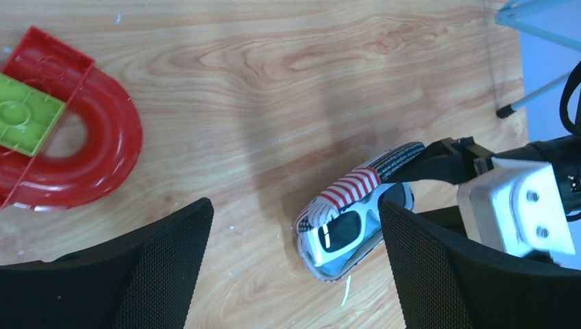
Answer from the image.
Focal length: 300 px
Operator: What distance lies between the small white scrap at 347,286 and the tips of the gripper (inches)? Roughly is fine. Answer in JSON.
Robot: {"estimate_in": 9}
